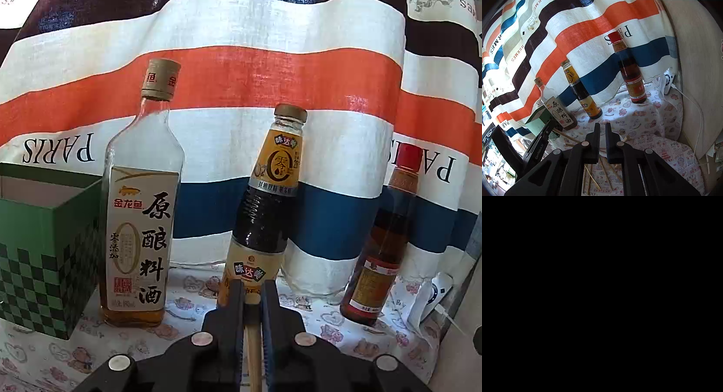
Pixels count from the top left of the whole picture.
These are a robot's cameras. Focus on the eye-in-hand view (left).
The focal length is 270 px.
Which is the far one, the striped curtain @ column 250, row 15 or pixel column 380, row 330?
pixel column 380, row 330
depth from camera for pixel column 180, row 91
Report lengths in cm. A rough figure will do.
about 25 centimetres
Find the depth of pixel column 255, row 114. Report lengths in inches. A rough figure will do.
about 11 inches
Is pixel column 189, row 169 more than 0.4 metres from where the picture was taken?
no
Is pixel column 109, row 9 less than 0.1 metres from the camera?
no
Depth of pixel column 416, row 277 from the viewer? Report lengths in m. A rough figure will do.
about 0.30 metres
